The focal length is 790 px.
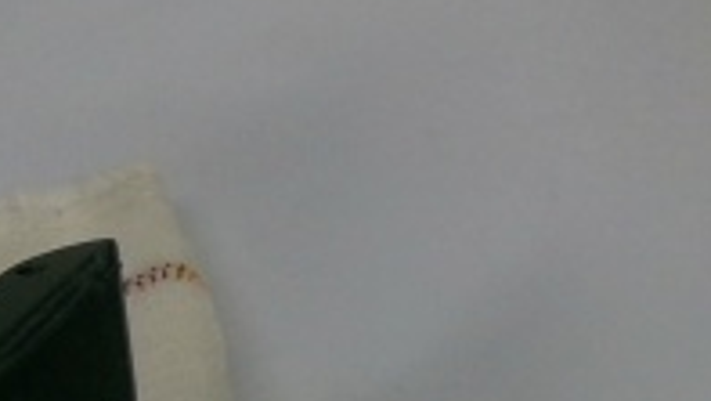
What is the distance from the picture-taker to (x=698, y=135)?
204 mm

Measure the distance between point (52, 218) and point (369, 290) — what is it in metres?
0.072

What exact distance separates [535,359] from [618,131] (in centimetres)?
7.4

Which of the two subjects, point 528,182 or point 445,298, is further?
point 528,182

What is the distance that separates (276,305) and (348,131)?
0.053 m

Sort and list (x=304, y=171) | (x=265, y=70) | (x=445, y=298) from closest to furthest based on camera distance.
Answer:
(x=445, y=298) → (x=304, y=171) → (x=265, y=70)

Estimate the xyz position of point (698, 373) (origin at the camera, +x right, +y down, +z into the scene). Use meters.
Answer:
(0.072, 0.037, 0.160)

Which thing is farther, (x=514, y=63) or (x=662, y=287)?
(x=514, y=63)

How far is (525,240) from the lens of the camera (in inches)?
7.07

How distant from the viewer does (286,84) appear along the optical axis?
0.207 m

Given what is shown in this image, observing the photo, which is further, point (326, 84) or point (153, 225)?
point (326, 84)

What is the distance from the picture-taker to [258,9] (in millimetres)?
226

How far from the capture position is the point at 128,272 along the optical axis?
168 millimetres

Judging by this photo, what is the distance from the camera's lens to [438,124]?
20.2 centimetres

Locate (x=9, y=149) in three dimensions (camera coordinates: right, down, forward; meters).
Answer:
(-0.081, -0.012, 0.189)

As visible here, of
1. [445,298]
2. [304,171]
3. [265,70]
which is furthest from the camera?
[265,70]

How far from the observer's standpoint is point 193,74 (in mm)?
208

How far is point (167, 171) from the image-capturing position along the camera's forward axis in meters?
0.187

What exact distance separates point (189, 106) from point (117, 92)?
0.019m

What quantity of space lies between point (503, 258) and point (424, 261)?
0.018 metres

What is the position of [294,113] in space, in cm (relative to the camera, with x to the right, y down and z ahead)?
(-1.5, -2.2, 20.1)

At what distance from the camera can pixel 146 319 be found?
161 millimetres

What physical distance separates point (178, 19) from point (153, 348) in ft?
0.335
